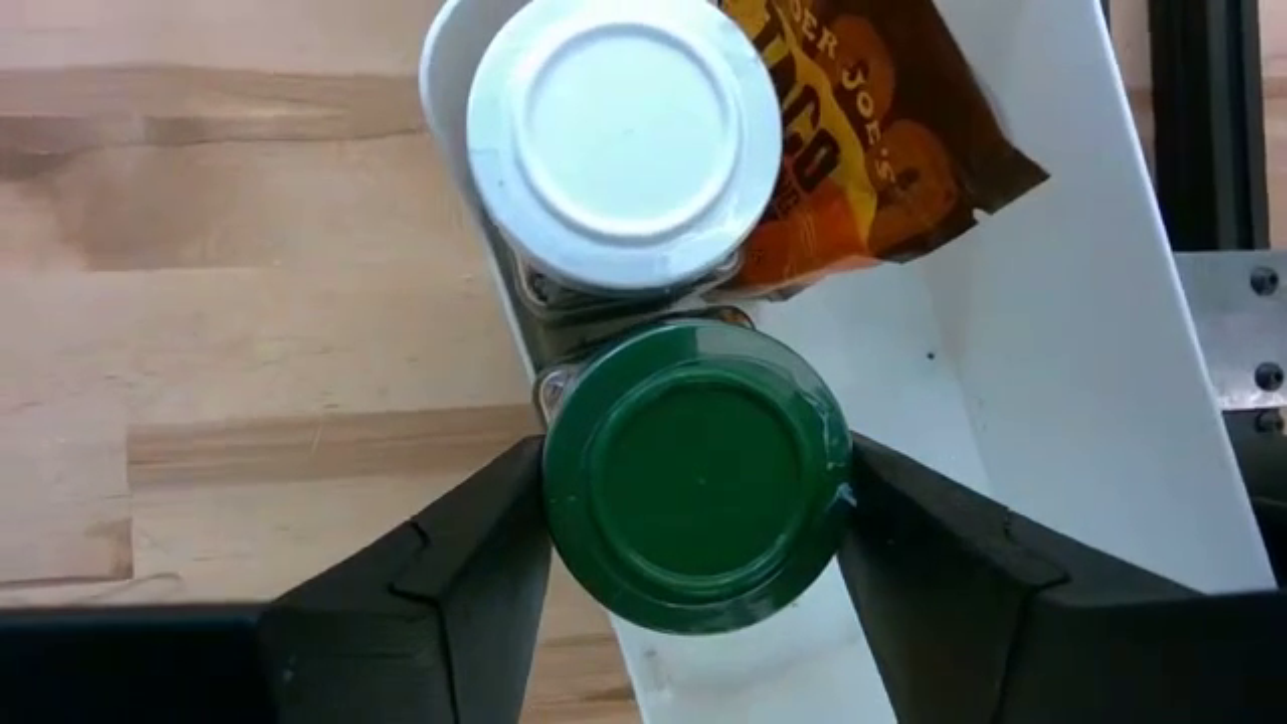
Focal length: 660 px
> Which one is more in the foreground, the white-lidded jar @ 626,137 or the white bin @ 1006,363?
the white-lidded jar
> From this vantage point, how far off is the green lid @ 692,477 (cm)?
approximately 9.0 cm
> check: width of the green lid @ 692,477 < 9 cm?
yes
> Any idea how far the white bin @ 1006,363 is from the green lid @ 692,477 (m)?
approximately 0.153 m
